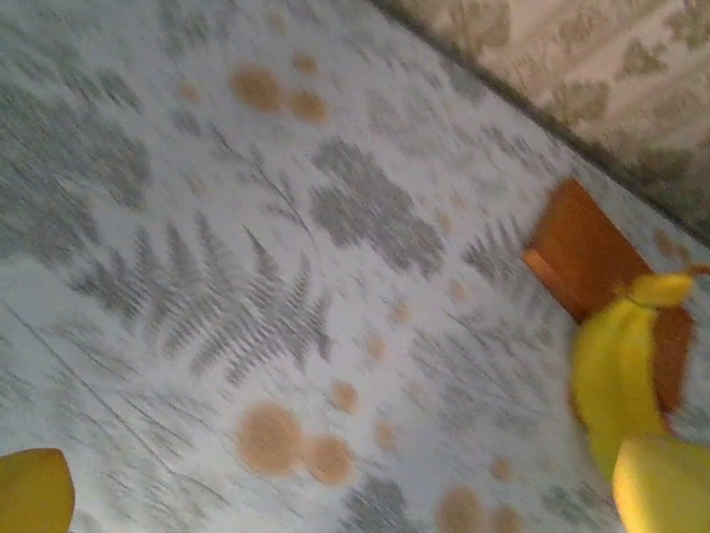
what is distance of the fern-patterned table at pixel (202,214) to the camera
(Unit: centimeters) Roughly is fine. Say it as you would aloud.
thirty-three centimetres
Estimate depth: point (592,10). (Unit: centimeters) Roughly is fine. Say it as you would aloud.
fifty centimetres
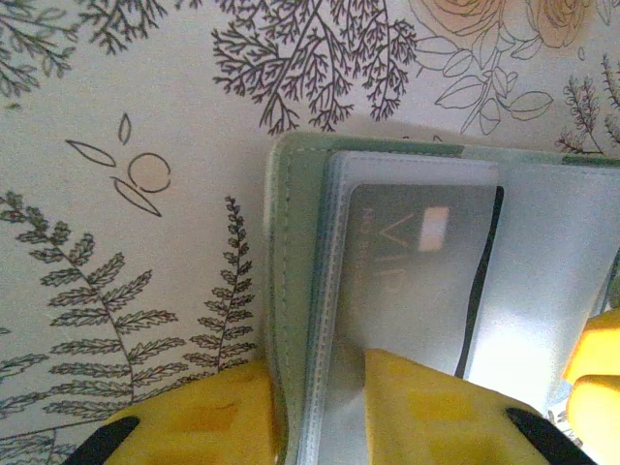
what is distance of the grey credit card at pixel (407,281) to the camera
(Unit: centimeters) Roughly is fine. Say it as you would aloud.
nine centimetres
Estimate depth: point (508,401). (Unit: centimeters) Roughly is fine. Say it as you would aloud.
seven centimetres
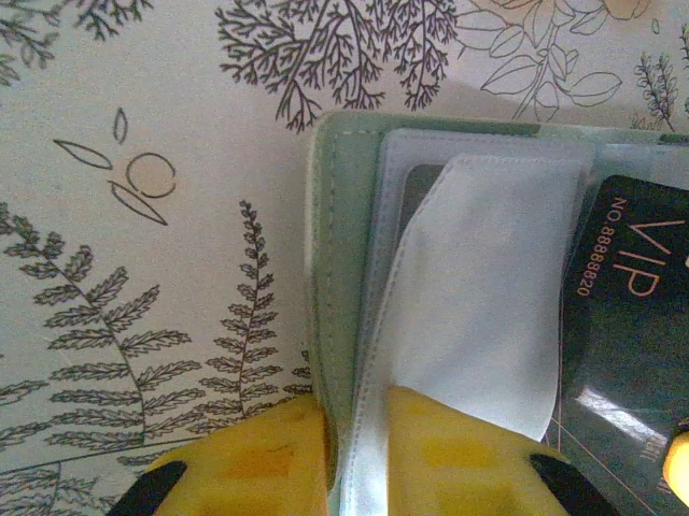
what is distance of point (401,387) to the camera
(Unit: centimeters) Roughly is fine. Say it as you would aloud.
nine centimetres
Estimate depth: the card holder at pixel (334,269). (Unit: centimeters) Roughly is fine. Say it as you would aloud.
nine centimetres
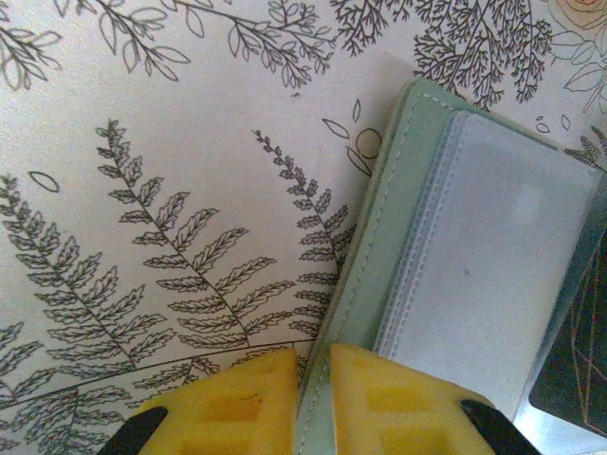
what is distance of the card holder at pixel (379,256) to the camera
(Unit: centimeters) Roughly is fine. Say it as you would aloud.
nine centimetres
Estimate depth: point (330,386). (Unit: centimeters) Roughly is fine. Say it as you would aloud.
nine centimetres
